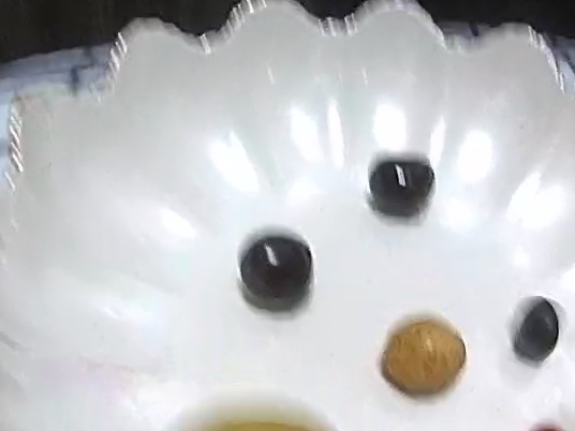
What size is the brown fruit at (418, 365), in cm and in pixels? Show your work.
Real size ≈ 2.7 cm
Endpoints: (404, 394), (441, 321)
Size in the image = sqrt((441 - 404)^2 + (394 - 321)^2) = 82 px
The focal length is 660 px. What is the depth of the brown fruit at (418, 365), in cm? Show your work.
Depth = focal length * real size / size in the image = 660 * 2.7 / 82 = 21.7 cm
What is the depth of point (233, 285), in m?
0.256
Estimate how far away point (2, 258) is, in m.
0.206
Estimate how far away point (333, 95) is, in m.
0.291
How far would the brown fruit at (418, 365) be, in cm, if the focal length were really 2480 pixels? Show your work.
Depth = focal length * real size / size in the image = 2480 * 2.7 / 82 = 81.7 cm
